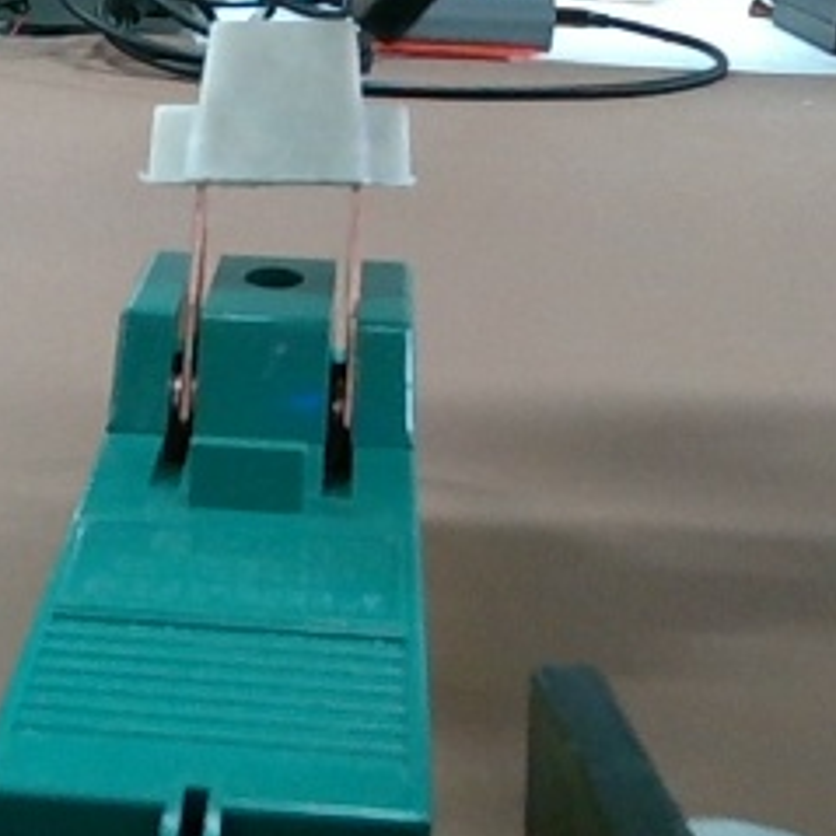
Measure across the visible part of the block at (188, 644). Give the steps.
Real size ≈ 4.4 cm
Edges: (27, 635), (429, 658)
Size in pixels = √((429 - 27)² + (658 - 635)²) = 403 px
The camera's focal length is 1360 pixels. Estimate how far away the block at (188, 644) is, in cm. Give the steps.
Depth = focal length × real size / size in pixels = 1360 × 4.4 / 403 = 14.8 cm
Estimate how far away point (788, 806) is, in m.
0.165
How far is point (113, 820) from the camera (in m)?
0.126
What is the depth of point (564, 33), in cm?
68.8
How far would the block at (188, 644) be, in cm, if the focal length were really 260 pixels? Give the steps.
Depth = focal length × real size / size in pixels = 260 × 4.4 / 403 = 2.8 cm
